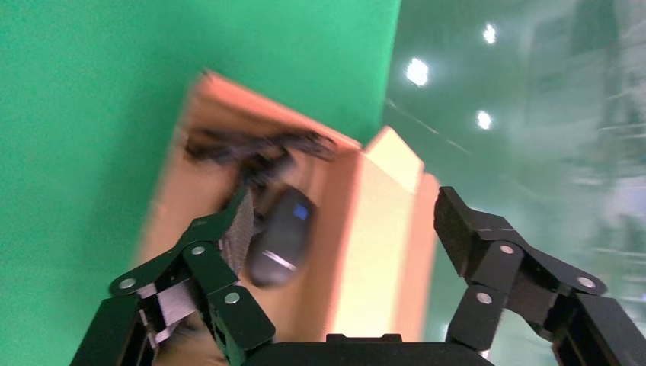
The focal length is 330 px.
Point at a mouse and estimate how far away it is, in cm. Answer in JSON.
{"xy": [276, 253], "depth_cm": 35.0}
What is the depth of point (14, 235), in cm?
23.9
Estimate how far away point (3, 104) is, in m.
0.240
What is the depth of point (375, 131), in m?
0.464
